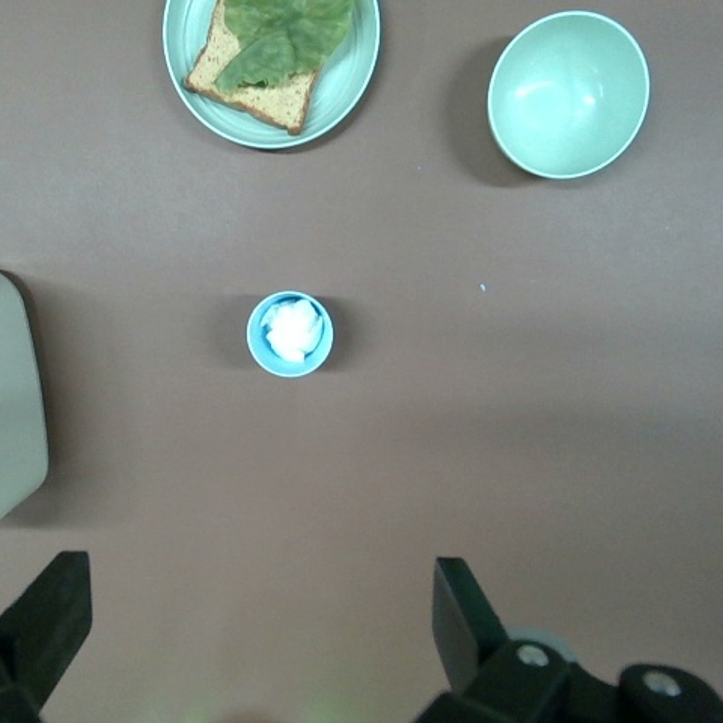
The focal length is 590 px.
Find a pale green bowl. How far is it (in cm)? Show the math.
Pixel: (571, 79)
Edges: (488, 94), (648, 94)
Span in the image = 648 - 488 = 160 px
True span: about 13.3 cm
Distance from the camera = focal length * true span / span in the image = 590 * 13.3 / 160 = 49.0 cm
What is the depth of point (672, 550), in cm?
62.3
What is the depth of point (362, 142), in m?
0.563
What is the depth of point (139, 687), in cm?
70.1
